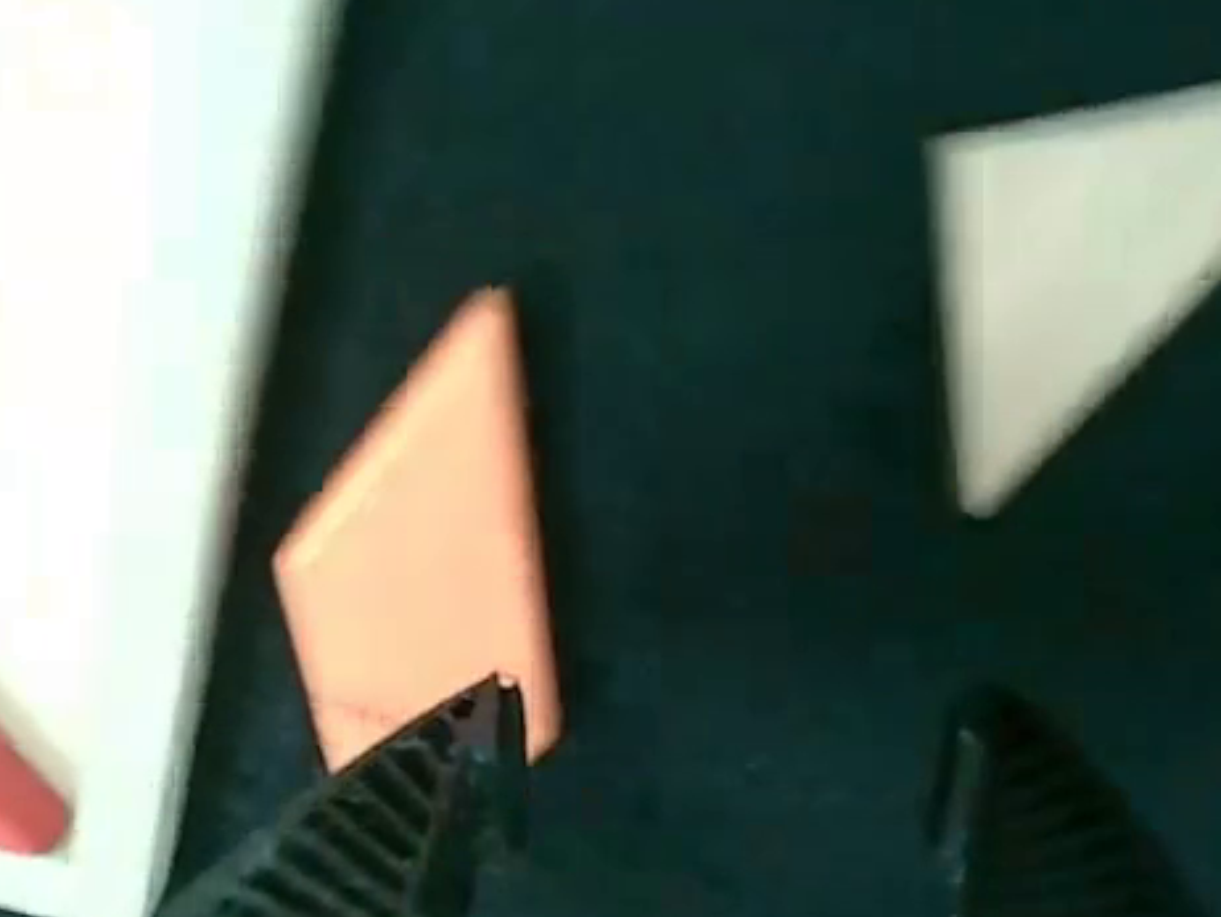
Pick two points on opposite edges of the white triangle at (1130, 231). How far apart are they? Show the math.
Real span ≈ 2.4 cm
Edges: (1021, 122), (1200, 302)
Span in the image = √((1200 - 1021)² + (302 - 122)²) = 254 px
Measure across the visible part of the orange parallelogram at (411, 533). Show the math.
Real span ≈ 2.7 cm
Edges: (275, 549), (538, 520)
Span in the image = √((538 - 275)² + (549 - 520)²) = 265 px
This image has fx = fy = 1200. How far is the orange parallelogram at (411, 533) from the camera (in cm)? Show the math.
Distance from the camera = focal length · real span / span in the image = 1200 · 2.7 / 265 = 12.2 cm
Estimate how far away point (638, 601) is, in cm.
12.8
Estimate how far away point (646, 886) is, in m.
0.147
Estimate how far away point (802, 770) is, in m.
0.138
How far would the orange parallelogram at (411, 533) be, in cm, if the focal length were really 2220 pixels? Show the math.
Distance from the camera = focal length · real span / span in the image = 2220 · 2.7 / 265 = 22.6 cm
